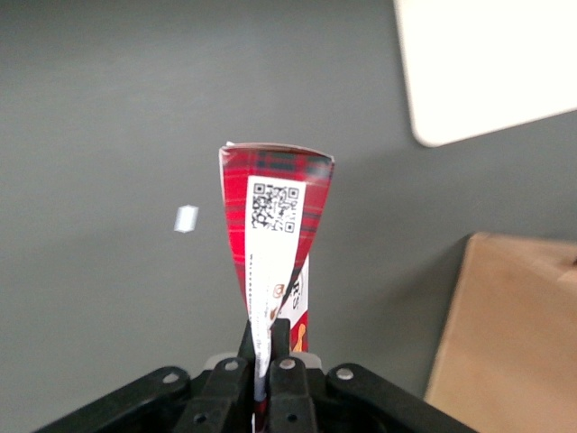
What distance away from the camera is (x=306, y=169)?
0.399 ft

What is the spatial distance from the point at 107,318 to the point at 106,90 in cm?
34.2

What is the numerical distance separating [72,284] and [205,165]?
27.5 centimetres

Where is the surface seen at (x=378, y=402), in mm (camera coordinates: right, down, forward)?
(24, 49, 95)

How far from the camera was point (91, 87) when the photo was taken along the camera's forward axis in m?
0.450

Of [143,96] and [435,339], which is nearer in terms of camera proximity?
[143,96]

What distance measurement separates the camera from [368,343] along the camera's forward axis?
1.988ft

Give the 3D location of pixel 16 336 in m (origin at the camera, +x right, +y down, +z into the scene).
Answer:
(-0.428, 0.179, 0.543)

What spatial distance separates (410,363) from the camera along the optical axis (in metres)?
0.627

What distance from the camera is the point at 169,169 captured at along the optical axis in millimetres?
489

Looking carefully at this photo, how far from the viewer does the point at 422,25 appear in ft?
1.516

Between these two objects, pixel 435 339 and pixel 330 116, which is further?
pixel 435 339

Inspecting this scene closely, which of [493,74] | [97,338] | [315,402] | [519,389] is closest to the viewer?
[315,402]

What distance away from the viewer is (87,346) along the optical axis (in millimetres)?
560

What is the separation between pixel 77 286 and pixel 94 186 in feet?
0.528

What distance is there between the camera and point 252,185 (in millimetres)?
119

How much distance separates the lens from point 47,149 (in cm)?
46.7

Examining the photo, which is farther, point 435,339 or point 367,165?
point 435,339

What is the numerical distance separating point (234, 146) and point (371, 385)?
0.286ft

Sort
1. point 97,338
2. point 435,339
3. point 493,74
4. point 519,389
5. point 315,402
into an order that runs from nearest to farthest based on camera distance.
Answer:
point 315,402
point 519,389
point 493,74
point 97,338
point 435,339

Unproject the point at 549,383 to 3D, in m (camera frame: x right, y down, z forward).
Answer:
(0.300, 0.189, 0.405)

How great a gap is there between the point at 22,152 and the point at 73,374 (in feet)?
1.189

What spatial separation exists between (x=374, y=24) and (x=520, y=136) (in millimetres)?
277
